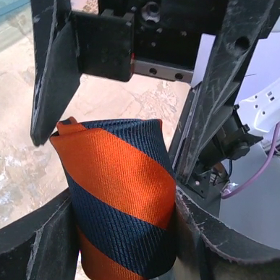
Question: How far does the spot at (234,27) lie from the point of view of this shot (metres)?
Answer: 0.144 metres

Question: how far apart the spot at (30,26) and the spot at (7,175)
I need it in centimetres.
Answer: 29.8 centimetres

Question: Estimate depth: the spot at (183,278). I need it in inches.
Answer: 3.5 inches

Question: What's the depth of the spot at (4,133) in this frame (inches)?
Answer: 14.9 inches

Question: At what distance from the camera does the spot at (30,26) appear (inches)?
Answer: 20.1 inches

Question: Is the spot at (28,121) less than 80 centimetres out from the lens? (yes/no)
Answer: yes

